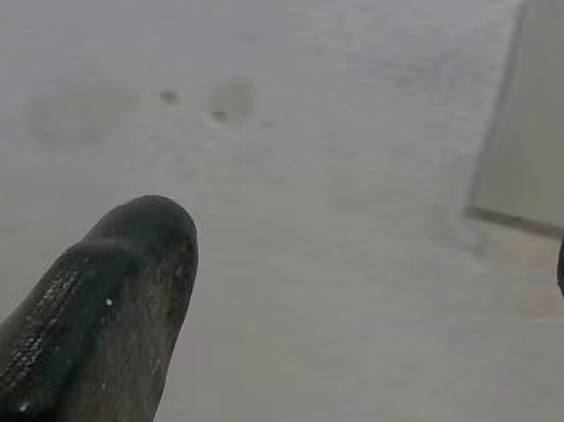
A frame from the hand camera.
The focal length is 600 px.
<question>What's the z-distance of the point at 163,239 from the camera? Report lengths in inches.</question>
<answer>That's 3.6 inches.</answer>
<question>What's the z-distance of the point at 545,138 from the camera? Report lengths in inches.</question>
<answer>That's 10.9 inches.</answer>
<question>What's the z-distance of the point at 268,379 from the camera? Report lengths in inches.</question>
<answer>That's 14.8 inches.</answer>
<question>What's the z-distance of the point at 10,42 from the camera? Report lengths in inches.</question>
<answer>That's 14.1 inches.</answer>
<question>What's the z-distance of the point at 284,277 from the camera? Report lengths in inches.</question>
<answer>That's 13.8 inches.</answer>
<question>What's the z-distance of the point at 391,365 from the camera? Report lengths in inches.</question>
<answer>That's 13.6 inches.</answer>
